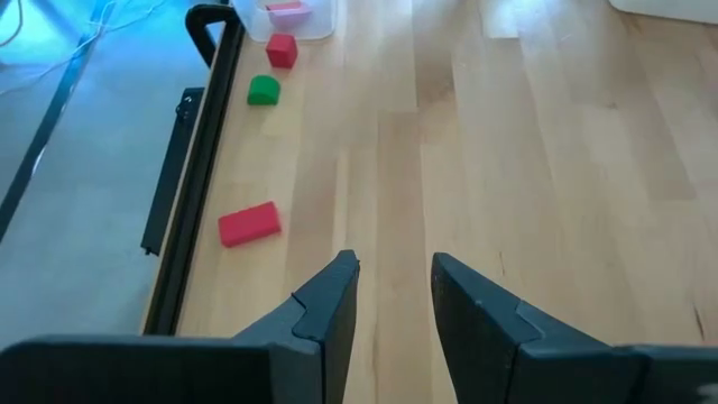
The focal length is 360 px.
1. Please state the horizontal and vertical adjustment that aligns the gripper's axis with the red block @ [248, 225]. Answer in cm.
It's 12.9 cm to the left and 9.0 cm down.
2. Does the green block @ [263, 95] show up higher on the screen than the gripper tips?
Yes.
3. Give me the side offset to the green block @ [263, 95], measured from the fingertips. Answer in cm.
Estimate: 13.6 cm to the left.
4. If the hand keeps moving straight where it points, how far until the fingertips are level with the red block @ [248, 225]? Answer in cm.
I'd say 24.9 cm.
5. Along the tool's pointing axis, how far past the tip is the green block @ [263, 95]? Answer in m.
The green block @ [263, 95]: 0.375 m.
